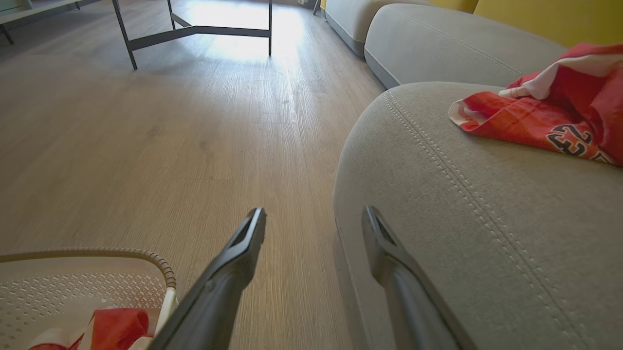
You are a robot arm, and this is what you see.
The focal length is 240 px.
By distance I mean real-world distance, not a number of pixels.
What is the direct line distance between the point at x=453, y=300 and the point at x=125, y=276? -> approx. 36.0 cm
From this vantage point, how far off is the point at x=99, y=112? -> approx. 80.9 cm
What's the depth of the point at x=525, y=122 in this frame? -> approx. 21.5 cm
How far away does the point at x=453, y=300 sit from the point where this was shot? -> approx. 17.2 cm
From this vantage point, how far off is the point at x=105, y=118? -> approx. 78.6 cm
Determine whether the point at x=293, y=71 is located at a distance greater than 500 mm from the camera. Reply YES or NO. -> YES
